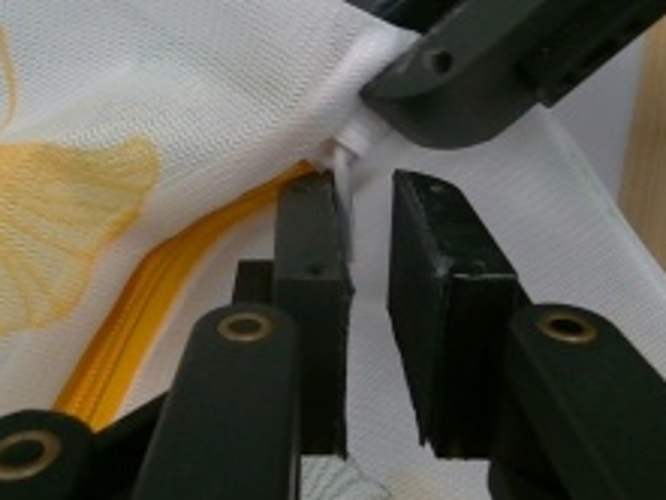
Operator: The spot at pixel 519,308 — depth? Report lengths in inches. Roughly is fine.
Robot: 3 in
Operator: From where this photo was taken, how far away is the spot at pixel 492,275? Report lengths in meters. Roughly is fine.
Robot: 0.08 m
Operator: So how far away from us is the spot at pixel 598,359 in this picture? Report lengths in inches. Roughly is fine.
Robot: 3 in
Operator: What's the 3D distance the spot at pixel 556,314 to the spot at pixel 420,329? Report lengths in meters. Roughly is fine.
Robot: 0.02 m
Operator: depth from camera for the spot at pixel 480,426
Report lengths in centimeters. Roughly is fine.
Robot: 8 cm
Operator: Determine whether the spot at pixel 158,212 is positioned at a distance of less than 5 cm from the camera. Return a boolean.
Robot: False
